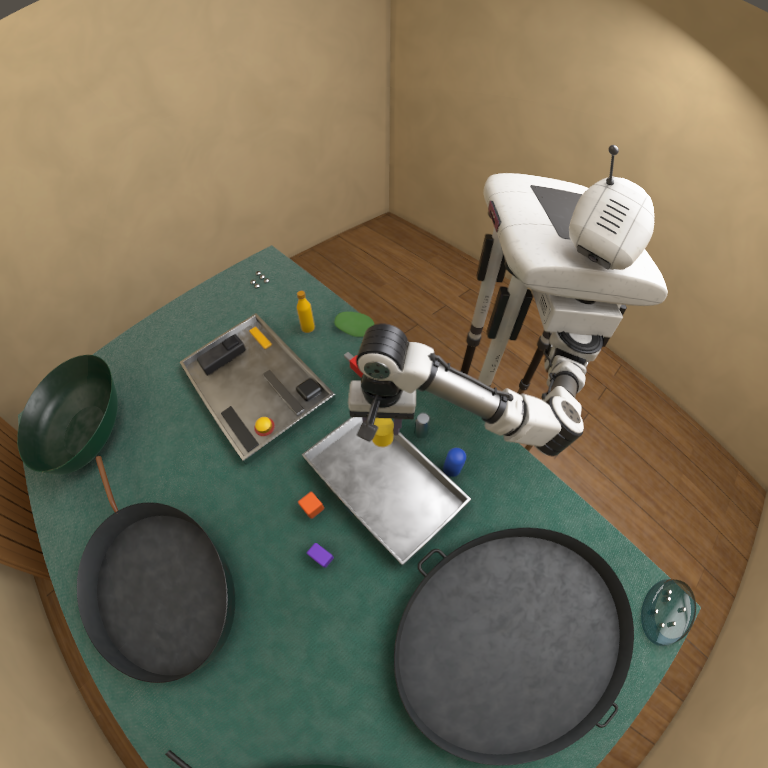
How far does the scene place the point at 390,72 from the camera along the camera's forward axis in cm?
223.0

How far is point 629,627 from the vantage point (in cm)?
73.2

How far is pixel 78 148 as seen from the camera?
125.1cm

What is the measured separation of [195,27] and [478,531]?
8.836 feet

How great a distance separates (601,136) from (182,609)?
2754mm

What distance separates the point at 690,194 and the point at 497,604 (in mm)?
2086

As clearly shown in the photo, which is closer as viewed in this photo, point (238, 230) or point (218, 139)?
point (218, 139)

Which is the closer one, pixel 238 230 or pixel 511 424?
pixel 511 424

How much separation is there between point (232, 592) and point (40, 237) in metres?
2.119

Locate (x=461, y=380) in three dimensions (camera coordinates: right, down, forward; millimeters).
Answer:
(115, -5, 553)

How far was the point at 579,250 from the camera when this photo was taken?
2.278 ft

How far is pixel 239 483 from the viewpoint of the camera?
3.455 feet

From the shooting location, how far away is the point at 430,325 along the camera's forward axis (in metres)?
2.444

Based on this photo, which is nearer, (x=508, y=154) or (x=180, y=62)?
(x=180, y=62)

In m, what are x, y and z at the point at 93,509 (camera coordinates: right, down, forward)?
(-0.984, 0.425, 0.964)

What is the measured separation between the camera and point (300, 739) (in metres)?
0.632

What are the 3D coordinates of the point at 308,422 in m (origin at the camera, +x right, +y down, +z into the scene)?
(-0.240, 0.122, 1.179)

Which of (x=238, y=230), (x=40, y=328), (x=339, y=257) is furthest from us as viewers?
(x=339, y=257)

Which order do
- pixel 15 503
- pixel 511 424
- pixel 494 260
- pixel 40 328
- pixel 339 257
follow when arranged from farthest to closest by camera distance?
pixel 339 257 > pixel 40 328 > pixel 15 503 > pixel 494 260 > pixel 511 424

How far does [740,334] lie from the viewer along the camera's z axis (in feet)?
4.803

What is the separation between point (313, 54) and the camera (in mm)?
1784

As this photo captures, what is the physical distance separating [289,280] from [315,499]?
3.307ft

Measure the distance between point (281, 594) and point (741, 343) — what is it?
254.6cm
